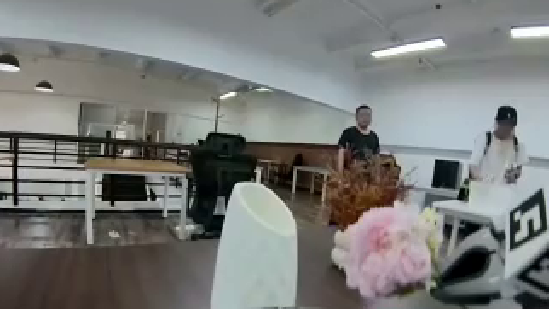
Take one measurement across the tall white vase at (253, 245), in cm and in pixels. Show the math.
Real span ≈ 6.1 cm
Edge pixels: (219, 245), (297, 245)
Apparent span = 297 - 219 = 78 px
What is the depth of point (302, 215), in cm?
413.7
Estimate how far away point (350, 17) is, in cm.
371.3
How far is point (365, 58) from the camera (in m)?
4.939
